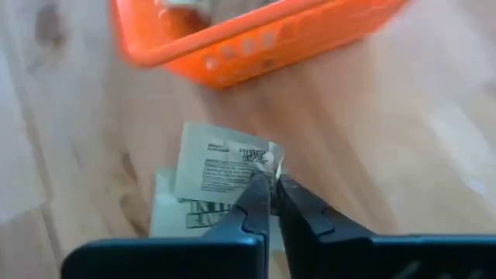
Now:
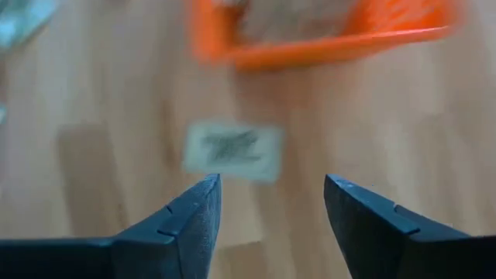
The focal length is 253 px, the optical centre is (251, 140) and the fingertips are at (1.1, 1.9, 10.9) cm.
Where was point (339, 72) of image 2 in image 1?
[345, 60]
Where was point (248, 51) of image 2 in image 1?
[185, 38]
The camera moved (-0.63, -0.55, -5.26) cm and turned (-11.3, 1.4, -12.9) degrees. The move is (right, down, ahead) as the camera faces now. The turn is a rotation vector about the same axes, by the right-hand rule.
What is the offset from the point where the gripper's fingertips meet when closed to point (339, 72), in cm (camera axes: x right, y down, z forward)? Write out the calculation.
Same point in image 1: (345, 60)
Lens distortion: small
Corrected for the turn = (345, 60) rotated by (11.3, -1.4, 12.9) degrees = (367, 27)
Parallax in y = 27 - 72 = -45 px
Pixels from centre = 27 - 140 = -113 px
Depth = (focal length * move down - pixels from centre * move ahead) / parallax = (253 * (-0.55) - (-113) * (-5.26)) / (-45) = (-139.15 - 594.38) / (-45) = -733.53 / (-45) = 16.3 cm
Right of the camera = (x - centre x) * depth / focal length = (339 - 251) * 16.3 / 253 = 5.7 cm
Down from the camera = (y - centre y) * depth / focal length = (72 - 140) * 16.3 / 253 = -4.4 cm
From the fingertips = (right, down, depth) - fingertips = (5.7, -4.4, 16.3) - (1.1, 1.9, 10.9) = (4.6, -6.3, 5.4) cm
Between the fingers? no
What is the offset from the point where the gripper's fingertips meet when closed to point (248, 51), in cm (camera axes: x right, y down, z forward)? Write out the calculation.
Same point in image 1: (185, 38)
Lens distortion: small
Corrected for the turn = (185, 38) rotated by (11.3, -1.4, 12.9) degrees = (204, -42)
Parallax in y = -42 - 51 = -93 px
Pixels from centre = -42 - 140 = -182 px
Depth = (focal length * move down - pixels from centre * move ahead) / parallax = (253 * (-0.55) - (-182) * (-5.26)) / (-93) = (-139.15 - 957.32) / (-93) = -1096.47 / (-93) = 11.8 cm
Right of the camera = (x - centre x) * depth / focal length = (248 - 251) * 11.8 / 253 = -0.1 cm
Down from the camera = (y - centre y) * depth / focal length = (51 - 140) * 11.8 / 253 = -4.2 cm
From the fingertips = (right, down, depth) - fingertips = (-0.1, -4.2, 11.8) - (1.1, 1.9, 10.9) = (-1.2, -6.1, 0.9) cm
Between the fingers? no
